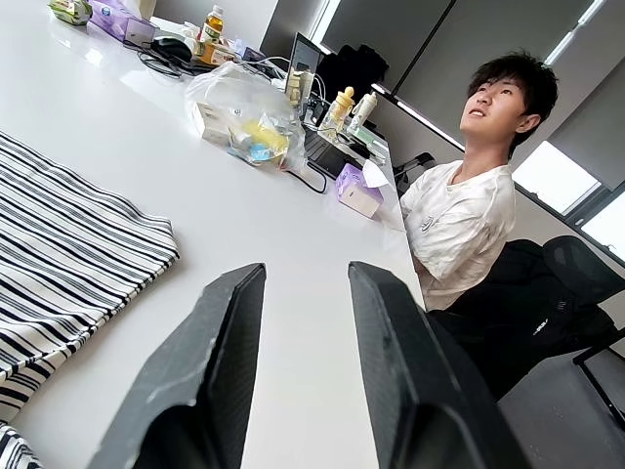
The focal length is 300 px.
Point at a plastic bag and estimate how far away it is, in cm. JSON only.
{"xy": [257, 112], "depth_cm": 59.8}
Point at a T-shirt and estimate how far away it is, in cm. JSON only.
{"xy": [459, 224], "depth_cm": 76.9}
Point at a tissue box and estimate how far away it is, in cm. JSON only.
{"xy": [365, 199], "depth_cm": 69.9}
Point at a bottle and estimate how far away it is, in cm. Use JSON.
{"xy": [213, 24], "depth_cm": 89.9}
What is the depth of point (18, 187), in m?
0.279
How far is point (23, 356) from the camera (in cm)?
18.9
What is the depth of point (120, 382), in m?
0.214
